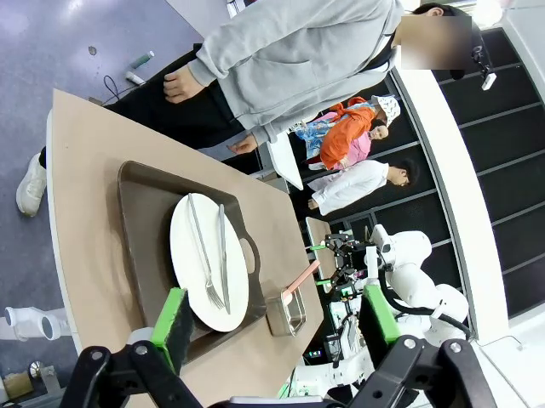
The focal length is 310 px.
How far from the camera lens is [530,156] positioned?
11.918 feet

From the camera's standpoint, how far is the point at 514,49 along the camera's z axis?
3.693 m

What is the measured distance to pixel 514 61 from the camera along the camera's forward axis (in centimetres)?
372.0

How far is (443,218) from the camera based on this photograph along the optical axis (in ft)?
13.726

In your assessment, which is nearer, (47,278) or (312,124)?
(47,278)

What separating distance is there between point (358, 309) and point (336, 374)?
1228 millimetres

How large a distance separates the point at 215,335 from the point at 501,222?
4.850 metres

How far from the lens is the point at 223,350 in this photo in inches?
20.18

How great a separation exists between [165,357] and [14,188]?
49.39 inches

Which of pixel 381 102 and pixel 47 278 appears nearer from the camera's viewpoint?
pixel 47 278

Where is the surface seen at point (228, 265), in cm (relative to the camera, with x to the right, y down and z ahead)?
(-8.6, 11.3, 60.4)

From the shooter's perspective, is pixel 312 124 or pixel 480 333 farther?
pixel 480 333

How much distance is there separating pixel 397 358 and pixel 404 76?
5.262 m

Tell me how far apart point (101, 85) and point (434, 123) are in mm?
4437

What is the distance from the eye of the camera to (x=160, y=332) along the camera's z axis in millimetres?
101

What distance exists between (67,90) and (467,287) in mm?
5134

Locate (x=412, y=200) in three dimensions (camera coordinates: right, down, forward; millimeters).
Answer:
(2129, -134, 4355)

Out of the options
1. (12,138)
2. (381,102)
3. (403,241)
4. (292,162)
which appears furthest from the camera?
(381,102)

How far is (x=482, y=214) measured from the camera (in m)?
3.868

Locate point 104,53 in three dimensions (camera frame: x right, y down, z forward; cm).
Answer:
(-105.7, -98.0, 158.0)

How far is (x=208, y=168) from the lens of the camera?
27.24 inches

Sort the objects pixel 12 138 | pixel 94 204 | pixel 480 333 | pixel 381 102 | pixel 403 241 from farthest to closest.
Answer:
pixel 480 333 → pixel 381 102 → pixel 12 138 → pixel 403 241 → pixel 94 204

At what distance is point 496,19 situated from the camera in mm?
3541
